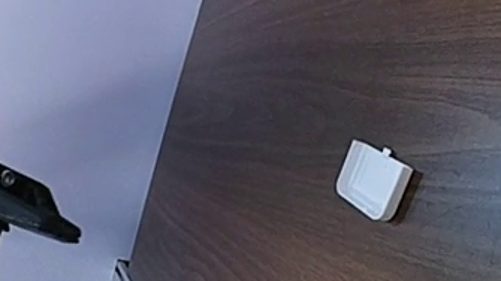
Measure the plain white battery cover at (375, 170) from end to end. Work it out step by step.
True size ≈ 4.1 cm
Edge pixels: (360, 209), (385, 148)
Size in pixels = √((385 - 360)² + (209 - 148)²) = 66 px
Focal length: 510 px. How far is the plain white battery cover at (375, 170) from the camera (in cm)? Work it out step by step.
Distance from the camera = focal length × true size / size in pixels = 510 × 4.1 / 66 = 31.7 cm
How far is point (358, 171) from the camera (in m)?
0.318
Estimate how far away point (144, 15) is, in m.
0.827
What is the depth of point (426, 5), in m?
0.303
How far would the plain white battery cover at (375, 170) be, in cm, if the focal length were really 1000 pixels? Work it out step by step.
Distance from the camera = focal length × true size / size in pixels = 1000 × 4.1 / 66 = 62.1 cm
